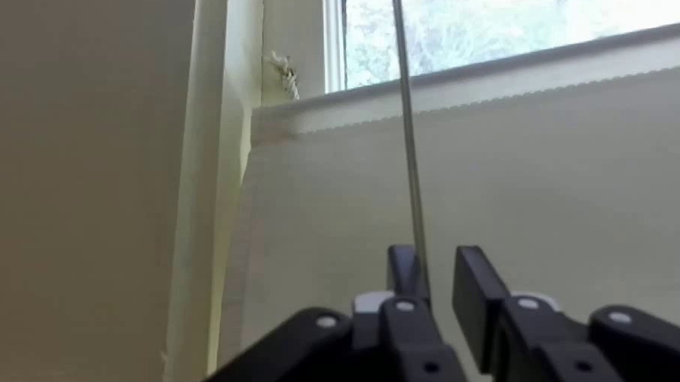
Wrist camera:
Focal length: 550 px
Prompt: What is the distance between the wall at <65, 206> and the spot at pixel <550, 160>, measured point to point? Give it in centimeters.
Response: 19.8 centimetres

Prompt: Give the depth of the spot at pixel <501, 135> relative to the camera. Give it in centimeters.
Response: 22.3 centimetres

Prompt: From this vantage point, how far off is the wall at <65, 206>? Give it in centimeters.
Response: 23.3 centimetres

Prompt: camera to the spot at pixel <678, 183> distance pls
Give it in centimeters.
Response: 19.5 centimetres

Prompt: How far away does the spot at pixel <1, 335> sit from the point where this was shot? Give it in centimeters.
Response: 21.3 centimetres

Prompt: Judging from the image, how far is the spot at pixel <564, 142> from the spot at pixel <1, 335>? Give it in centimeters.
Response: 23.1 centimetres

